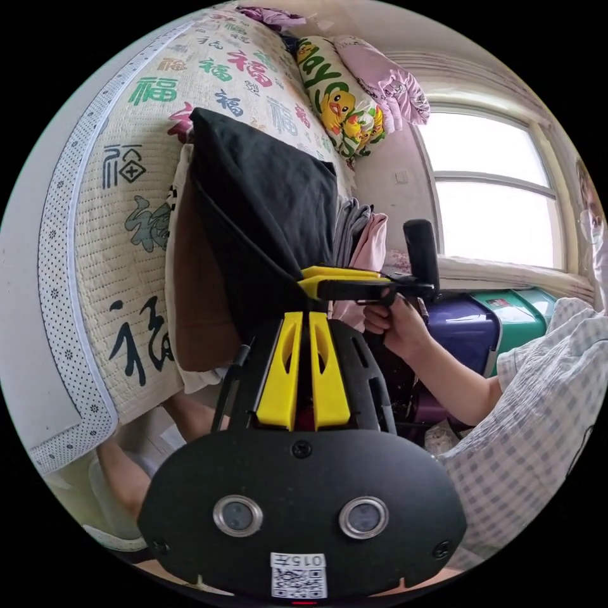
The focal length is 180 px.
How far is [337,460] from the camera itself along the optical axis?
0.043 m

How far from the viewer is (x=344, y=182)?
0.935 metres

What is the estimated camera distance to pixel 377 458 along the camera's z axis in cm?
4.3

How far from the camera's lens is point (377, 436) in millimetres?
49

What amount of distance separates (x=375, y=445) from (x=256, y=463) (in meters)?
0.039

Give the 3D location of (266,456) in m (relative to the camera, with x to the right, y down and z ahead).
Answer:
(-0.013, 0.046, 0.044)

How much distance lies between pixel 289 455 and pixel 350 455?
1.9 cm

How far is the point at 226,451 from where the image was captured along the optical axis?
0.044m

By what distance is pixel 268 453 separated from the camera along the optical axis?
1.78 inches

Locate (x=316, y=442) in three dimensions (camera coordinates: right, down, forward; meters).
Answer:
(0.003, 0.043, 0.049)

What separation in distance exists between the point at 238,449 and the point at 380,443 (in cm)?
4.7

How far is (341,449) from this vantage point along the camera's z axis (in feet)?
0.151

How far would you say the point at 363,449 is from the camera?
46 mm

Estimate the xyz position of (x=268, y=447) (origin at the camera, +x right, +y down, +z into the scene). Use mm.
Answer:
(-12, 44, 47)

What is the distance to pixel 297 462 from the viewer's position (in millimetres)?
43
